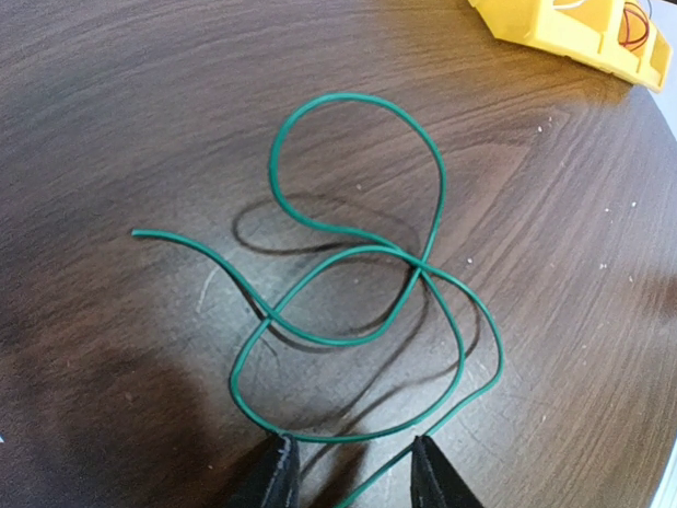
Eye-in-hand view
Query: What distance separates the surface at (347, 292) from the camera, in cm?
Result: 11.6
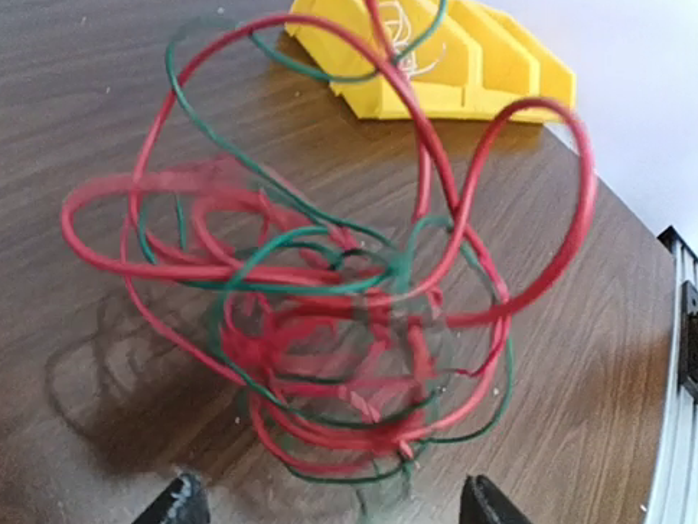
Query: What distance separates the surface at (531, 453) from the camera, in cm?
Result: 25.6
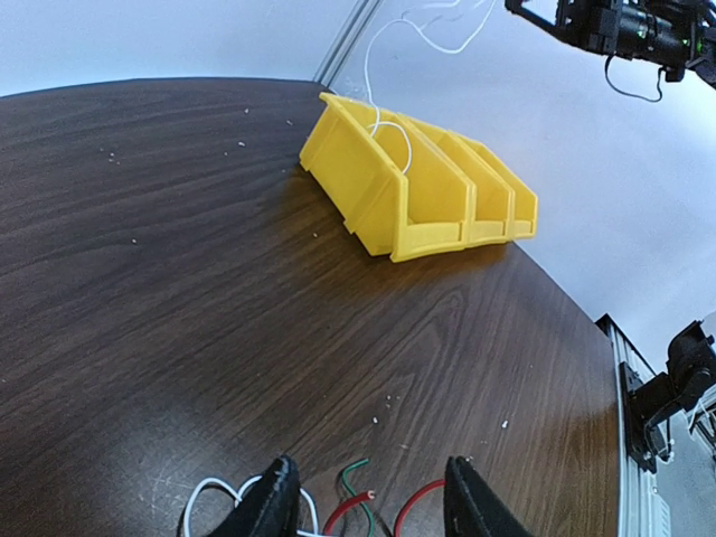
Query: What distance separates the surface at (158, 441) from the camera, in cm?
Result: 14.7
